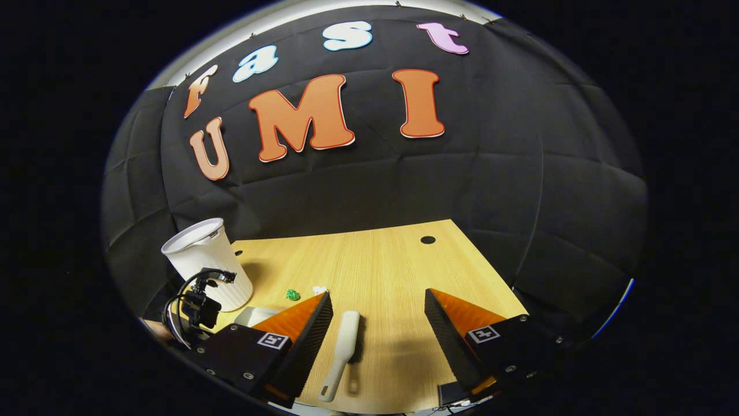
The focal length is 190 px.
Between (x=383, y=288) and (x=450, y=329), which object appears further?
(x=383, y=288)

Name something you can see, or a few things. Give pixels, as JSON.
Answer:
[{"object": "white ribbed bin", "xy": [209, 262]}, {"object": "broom", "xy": [343, 353]}]

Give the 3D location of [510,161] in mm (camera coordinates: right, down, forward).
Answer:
(581, -242, 584)

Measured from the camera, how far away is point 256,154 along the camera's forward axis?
1.901 ft

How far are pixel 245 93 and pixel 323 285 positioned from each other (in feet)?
2.74

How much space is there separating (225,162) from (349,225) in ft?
2.06

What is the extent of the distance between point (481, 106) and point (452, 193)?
0.43 m

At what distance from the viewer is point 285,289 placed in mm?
445

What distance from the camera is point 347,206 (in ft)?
2.30

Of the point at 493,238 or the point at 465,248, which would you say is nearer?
the point at 465,248

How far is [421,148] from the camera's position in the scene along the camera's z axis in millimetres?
602

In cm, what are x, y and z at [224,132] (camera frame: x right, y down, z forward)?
(-60.5, -37.5, 51.3)

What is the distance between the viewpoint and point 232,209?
682mm

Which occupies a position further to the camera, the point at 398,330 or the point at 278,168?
the point at 278,168

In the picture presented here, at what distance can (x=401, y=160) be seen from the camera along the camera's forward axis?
2.045ft

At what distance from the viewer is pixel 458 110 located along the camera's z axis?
1.735 feet

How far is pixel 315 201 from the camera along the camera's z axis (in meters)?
0.69

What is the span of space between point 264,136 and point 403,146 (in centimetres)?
51.0
